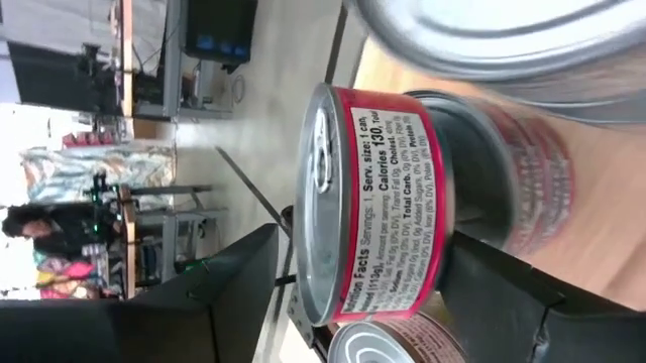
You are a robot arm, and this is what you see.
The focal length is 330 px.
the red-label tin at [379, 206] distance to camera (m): 0.088
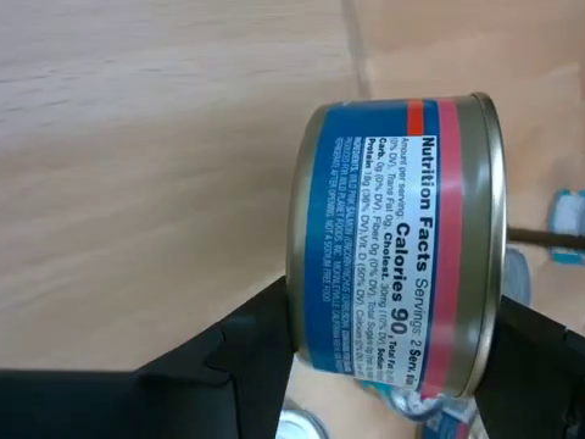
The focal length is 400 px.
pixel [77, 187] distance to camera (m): 0.152
